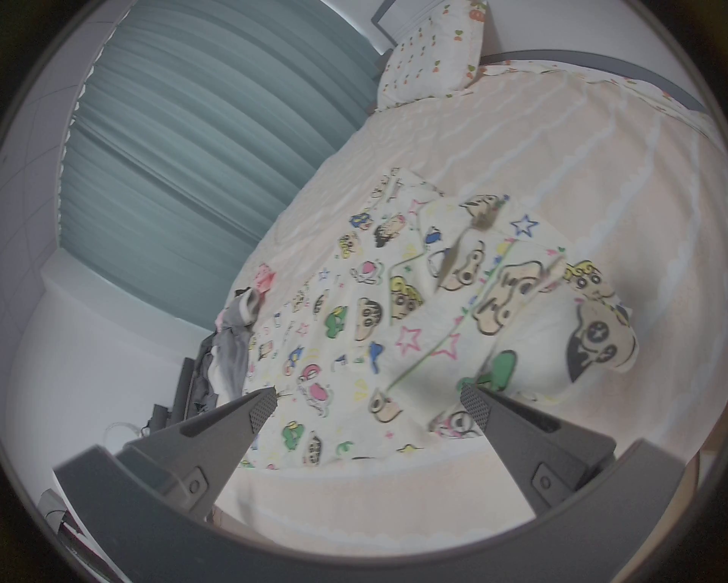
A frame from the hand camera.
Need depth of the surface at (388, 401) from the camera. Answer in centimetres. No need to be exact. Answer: Roughly 17 centimetres.
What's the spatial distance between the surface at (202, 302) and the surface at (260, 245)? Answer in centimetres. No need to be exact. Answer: Straight line: 140 centimetres.
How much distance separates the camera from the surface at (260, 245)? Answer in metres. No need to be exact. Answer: Around 1.21 metres.
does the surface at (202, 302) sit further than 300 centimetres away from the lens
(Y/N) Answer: N
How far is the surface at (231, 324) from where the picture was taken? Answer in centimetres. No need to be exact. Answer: Depth: 53 centimetres.
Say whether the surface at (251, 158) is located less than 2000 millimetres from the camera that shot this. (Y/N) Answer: Y
